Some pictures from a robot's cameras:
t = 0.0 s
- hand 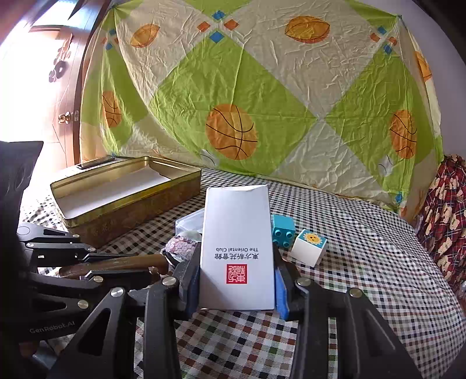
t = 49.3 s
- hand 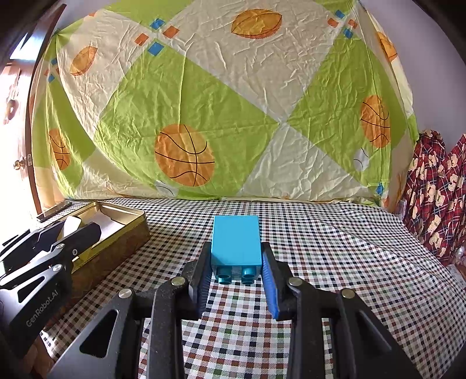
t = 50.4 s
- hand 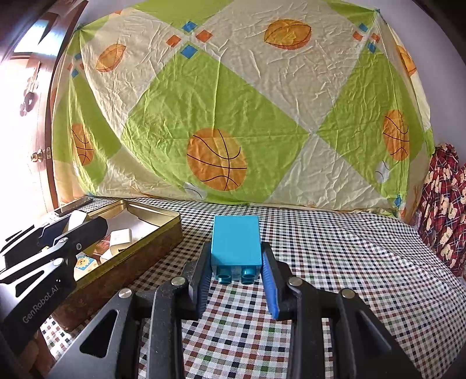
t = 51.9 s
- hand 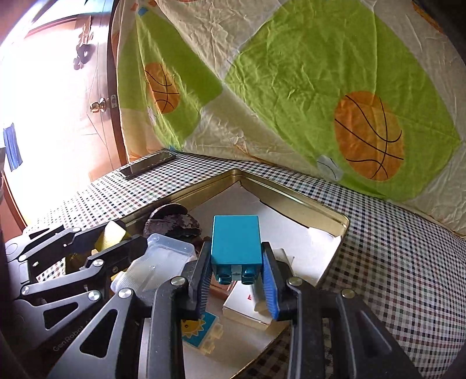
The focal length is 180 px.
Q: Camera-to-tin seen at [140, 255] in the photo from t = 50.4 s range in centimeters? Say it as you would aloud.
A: Twenty-two centimetres
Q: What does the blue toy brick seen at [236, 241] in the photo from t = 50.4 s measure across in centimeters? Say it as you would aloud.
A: Three centimetres
